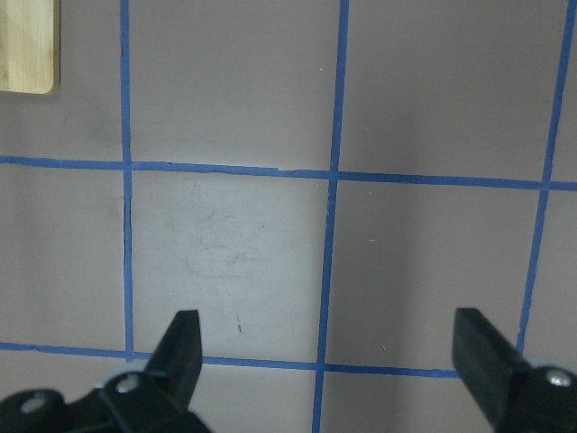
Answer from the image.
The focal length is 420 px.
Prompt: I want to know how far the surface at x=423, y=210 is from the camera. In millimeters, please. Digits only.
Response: 484

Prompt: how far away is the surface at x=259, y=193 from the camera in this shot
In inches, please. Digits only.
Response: 19.2

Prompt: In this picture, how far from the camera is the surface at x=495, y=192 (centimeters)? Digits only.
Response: 48.0

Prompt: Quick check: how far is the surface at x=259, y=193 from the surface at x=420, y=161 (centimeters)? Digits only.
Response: 18.9

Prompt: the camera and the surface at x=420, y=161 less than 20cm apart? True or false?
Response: False

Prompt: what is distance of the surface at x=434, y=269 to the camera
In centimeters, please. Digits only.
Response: 49.0

